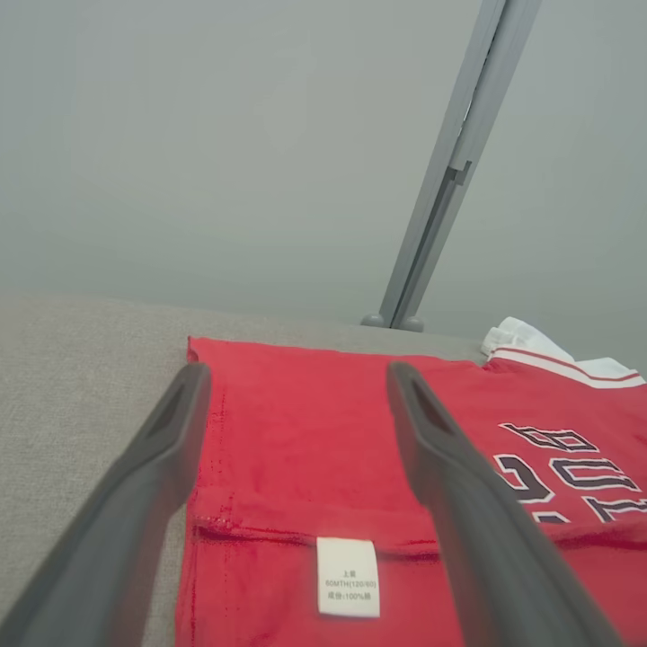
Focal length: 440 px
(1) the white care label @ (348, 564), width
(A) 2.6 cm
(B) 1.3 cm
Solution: (A)
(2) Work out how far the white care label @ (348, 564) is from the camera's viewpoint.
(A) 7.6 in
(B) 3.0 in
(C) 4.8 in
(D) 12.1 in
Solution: (A)
